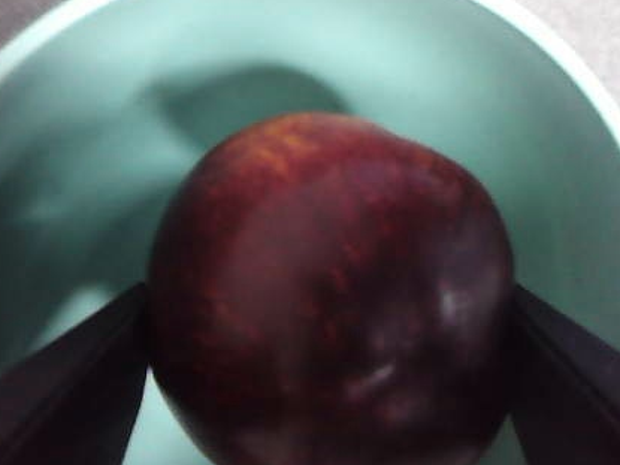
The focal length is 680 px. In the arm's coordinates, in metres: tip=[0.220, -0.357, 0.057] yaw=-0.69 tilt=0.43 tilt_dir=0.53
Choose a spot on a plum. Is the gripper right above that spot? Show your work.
Plum: pixel (330, 299)
Where the gripper would land: (328, 298)
Offset right in the image ≈ -0.004 m
Offset up in the image ≈ 0.007 m
Image right, in the arm's axes = (cos(yaw), sin(yaw)) = (cos(-0.69), sin(-0.69)) = (0.771, -0.637)
Image up, in the arm's axes = (-sin(yaw), cos(yaw)) = (0.637, 0.771)
Move = offset right × image right + offset up × image up = -0.004 × (0.771, -0.637) + 0.007 × (0.637, 0.771) = (0.001, 0.008) m
Goal = tip + move = (0.220, -0.357) + (0.001, 0.008) = (0.221, -0.349) m
Length of the move = √(0.001² + 0.008²) = 0.008 m
Lined up (within 0.02 m)? 0.008 < 0.02, so yes
